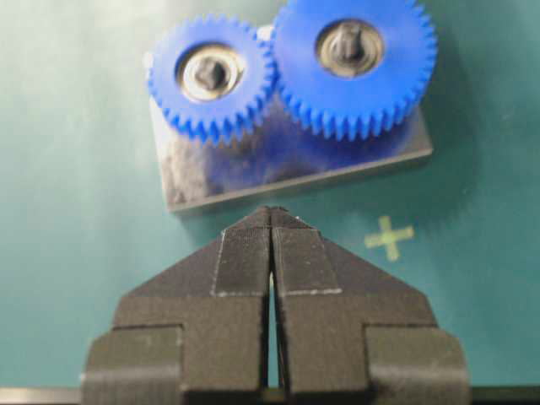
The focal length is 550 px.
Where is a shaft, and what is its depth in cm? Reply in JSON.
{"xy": [209, 74], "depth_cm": 25.8}
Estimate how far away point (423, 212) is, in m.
0.296
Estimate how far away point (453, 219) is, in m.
0.293
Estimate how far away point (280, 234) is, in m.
0.128
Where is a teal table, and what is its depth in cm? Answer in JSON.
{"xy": [67, 254], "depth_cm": 31.7}
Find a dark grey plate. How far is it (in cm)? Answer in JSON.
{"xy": [287, 170], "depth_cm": 29.0}
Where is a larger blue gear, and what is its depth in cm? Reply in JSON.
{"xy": [353, 62], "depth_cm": 26.0}
